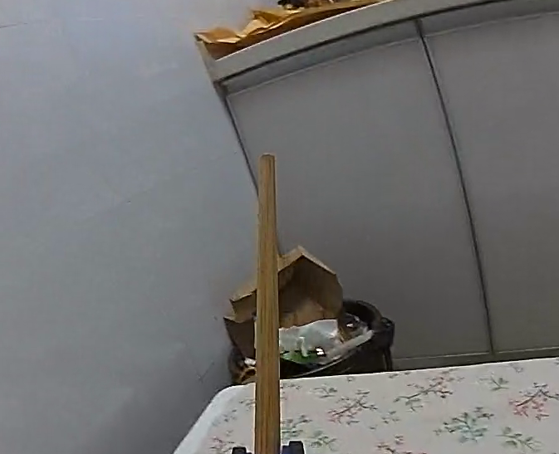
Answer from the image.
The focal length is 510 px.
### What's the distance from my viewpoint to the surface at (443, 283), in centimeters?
94.4

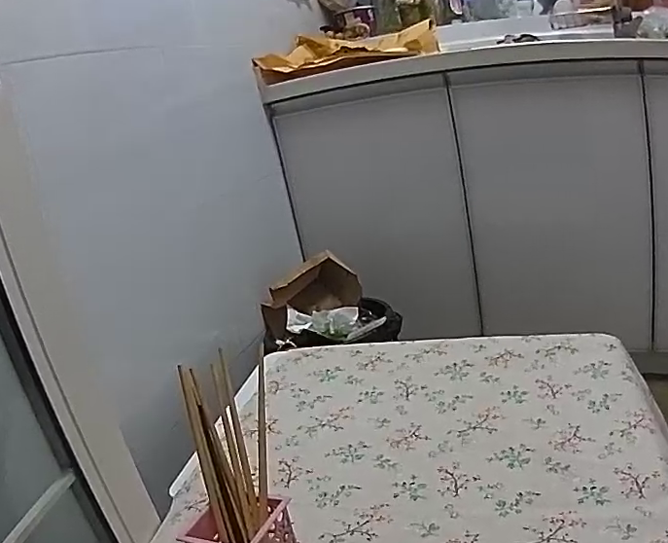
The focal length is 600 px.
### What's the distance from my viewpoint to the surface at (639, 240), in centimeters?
117.4

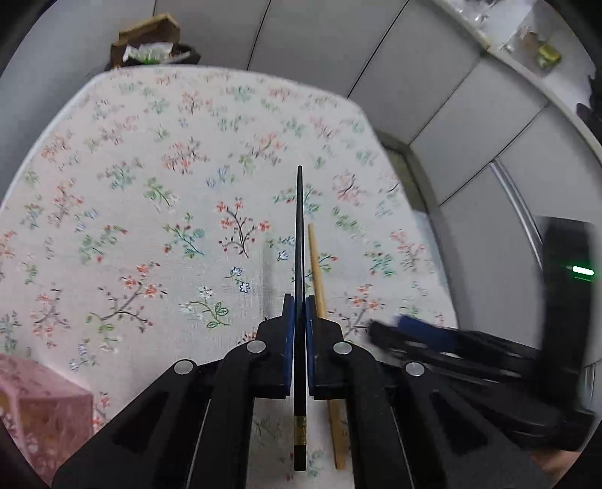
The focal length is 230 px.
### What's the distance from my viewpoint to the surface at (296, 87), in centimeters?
36.2

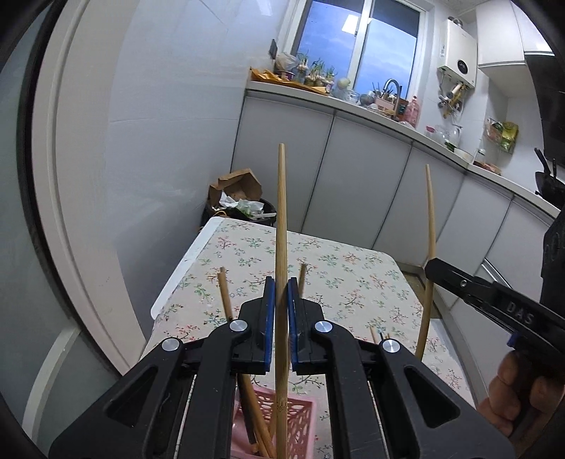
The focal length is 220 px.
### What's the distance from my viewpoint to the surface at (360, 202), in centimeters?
100.3

